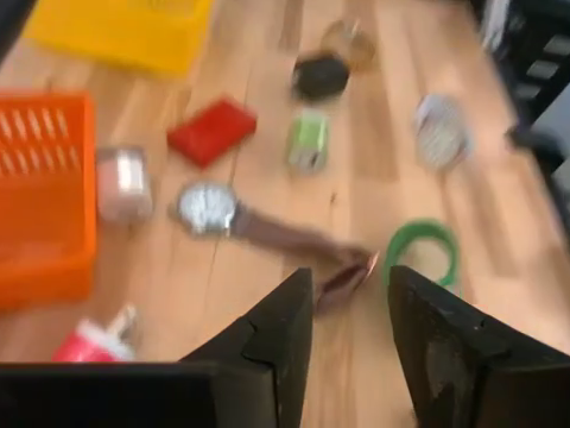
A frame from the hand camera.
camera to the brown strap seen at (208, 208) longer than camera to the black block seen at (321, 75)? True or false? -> False.
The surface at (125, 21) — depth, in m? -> 0.308 m.
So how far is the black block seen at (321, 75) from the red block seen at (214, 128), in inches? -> 4.1 in.
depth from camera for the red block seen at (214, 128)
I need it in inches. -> 11.4 in.
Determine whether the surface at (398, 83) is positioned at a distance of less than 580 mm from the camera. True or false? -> True.
